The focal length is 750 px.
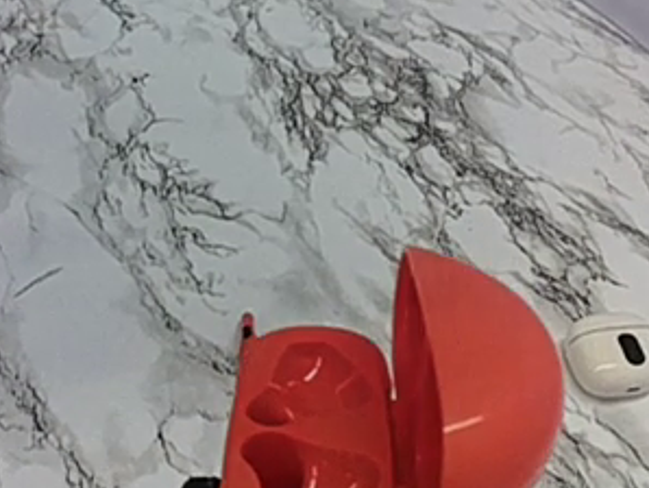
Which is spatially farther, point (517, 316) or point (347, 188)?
point (347, 188)

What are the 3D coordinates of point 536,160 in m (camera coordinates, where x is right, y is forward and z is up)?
(0.145, 0.497, 0.054)

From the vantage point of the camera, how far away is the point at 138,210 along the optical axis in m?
0.390

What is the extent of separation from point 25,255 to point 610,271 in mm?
325

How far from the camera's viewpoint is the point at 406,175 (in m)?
0.456

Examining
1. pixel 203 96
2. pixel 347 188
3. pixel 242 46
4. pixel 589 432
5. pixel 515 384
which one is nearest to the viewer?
pixel 515 384

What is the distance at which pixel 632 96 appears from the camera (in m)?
0.594

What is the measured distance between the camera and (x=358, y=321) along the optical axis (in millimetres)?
365

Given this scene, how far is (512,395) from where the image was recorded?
2.82 inches

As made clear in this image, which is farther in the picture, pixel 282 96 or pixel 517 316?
pixel 282 96

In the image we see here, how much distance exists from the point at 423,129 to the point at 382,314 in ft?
0.566

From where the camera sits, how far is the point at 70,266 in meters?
0.352

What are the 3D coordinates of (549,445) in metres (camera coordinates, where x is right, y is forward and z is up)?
(0.023, 0.074, -0.021)

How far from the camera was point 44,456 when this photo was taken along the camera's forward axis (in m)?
0.279

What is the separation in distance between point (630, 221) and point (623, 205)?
1.6cm

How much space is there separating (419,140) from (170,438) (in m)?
0.269

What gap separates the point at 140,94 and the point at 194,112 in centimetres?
3.9

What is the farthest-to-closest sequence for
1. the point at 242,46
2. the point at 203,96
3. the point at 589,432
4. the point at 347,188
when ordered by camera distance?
the point at 242,46 → the point at 203,96 → the point at 347,188 → the point at 589,432

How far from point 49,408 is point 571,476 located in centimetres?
22.9

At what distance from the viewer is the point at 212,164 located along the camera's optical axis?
43.0 cm

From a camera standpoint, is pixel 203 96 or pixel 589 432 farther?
pixel 203 96

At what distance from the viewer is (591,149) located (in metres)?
0.519

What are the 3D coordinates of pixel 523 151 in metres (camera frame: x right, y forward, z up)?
(0.137, 0.498, 0.061)
